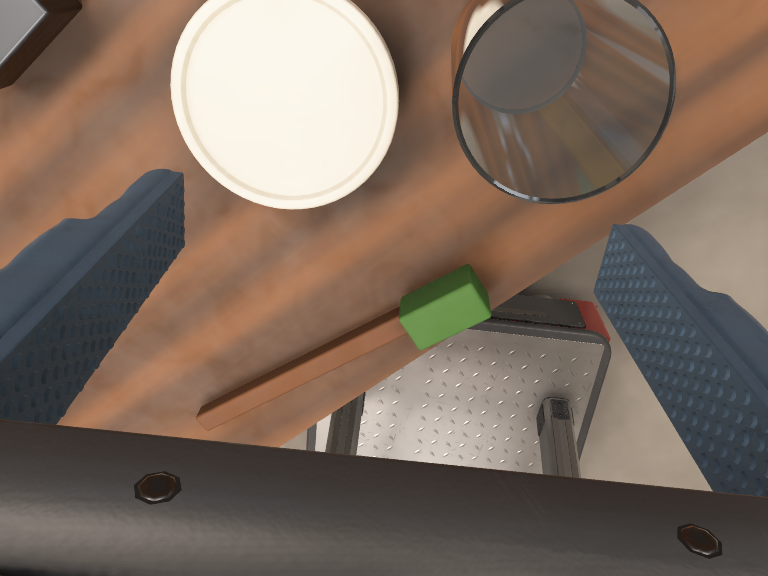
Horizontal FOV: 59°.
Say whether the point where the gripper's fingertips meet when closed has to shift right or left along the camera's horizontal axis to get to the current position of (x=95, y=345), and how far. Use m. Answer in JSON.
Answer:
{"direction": "left", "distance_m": 0.065}

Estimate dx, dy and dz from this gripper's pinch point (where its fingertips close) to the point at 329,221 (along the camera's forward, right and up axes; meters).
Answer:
(0.161, -0.034, 0.020)

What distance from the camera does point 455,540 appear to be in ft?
0.228

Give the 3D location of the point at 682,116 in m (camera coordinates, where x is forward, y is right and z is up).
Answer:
(0.332, 0.147, 0.084)

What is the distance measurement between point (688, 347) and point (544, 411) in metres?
1.116

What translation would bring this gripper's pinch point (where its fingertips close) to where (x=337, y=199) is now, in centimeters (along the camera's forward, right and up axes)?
(12.0, -2.6, 2.6)

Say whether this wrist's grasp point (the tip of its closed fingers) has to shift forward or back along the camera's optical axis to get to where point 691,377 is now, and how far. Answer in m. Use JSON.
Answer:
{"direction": "back", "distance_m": 0.059}

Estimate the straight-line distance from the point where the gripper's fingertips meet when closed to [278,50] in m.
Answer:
0.136

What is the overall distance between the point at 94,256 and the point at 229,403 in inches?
11.22

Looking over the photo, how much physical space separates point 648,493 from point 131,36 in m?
0.329

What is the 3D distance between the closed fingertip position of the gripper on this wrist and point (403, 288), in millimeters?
179

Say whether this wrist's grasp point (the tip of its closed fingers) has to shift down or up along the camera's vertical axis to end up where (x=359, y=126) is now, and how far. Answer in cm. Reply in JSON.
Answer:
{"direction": "up", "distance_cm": 5.8}

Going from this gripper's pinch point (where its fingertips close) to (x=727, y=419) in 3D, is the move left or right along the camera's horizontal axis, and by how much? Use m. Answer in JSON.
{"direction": "right", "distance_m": 0.064}

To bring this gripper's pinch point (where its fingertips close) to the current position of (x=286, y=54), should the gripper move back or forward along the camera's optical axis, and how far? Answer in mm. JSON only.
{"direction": "forward", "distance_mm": 91}

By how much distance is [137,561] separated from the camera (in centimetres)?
6.2

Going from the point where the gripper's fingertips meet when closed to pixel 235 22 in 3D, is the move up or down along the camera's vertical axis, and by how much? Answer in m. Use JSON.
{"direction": "up", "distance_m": 0.099}

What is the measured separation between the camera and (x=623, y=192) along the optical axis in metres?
0.352

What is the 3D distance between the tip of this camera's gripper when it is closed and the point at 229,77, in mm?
145

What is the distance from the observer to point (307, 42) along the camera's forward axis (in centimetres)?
29.6

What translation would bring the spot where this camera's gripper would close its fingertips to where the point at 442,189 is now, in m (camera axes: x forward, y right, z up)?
(0.149, 0.027, 0.036)
